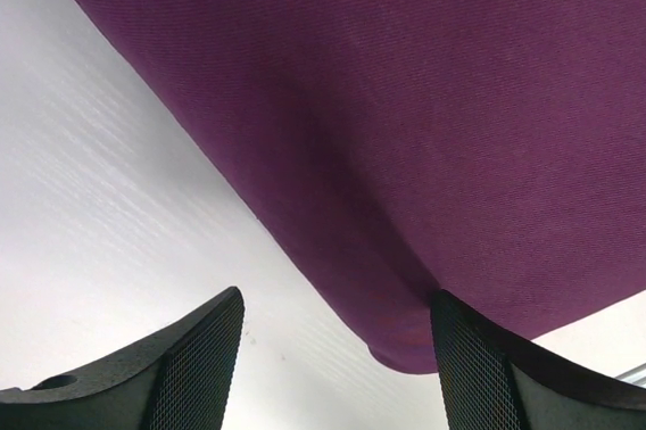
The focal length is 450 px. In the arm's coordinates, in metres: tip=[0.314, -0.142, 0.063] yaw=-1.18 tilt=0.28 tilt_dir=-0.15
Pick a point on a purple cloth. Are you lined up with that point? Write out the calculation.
Purple cloth: pixel (474, 130)
Going straight down, the gripper lands at: (333, 287)
Gap right in the image ≈ 0.038 m
Gap up in the image ≈ 0.057 m
Image right, in the arm's axes = (cos(yaw), sin(yaw)) = (cos(-1.18), sin(-1.18)) = (0.381, -0.925)
Image up, in the arm's axes = (-sin(yaw), cos(yaw)) = (0.925, 0.381)
Move = gap right × image right + gap up × image up = 0.038 × (0.381, -0.925) + 0.057 × (0.925, 0.381) = (0.067, -0.013) m
Target = tip + move = (0.314, -0.142) + (0.067, -0.013) = (0.381, -0.155) m
Distance to move = √(0.067² + (-0.013)²) = 0.068 m
Lined up (within 0.02 m)? 0.068 ≥ 0.02, so no
